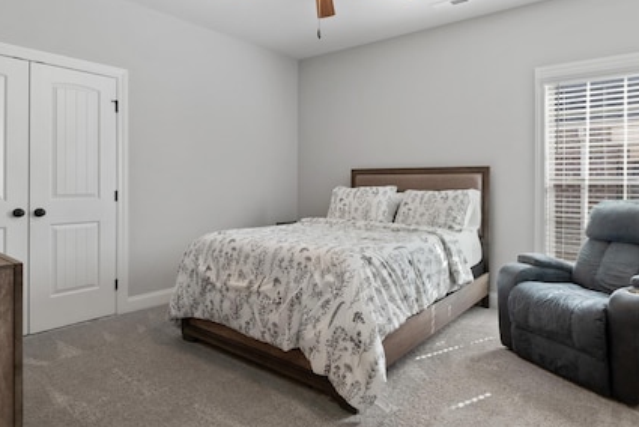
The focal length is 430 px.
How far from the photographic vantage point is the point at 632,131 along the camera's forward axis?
3193 mm

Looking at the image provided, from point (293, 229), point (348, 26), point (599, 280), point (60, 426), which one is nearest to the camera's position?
point (60, 426)

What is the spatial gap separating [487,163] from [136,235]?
11.0 ft

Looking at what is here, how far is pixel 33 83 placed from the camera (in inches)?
135

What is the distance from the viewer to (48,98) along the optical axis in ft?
11.5

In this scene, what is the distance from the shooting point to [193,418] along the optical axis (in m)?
2.27

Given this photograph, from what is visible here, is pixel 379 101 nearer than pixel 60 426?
No

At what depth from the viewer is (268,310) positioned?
104 inches

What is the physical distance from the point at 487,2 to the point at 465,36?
46 cm

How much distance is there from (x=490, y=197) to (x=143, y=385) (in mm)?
3154

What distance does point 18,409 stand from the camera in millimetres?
1160

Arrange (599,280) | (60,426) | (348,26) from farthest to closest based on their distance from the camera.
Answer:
(348,26) > (599,280) > (60,426)

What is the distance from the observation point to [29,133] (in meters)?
3.43

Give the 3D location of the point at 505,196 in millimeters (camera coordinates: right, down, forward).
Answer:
(1737, -166, 3874)

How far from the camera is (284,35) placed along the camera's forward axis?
4629mm

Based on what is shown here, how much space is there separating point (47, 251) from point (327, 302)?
2500 mm

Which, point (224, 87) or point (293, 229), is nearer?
point (293, 229)

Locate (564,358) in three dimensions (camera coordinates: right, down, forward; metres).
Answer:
(1.41, 0.83, 2.43)

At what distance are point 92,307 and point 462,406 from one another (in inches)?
123

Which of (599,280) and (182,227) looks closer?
(599,280)

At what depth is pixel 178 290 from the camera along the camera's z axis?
3.19 metres

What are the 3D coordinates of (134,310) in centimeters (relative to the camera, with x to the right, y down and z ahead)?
(-166, 87, 413)

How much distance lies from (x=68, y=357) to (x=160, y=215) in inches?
59.0
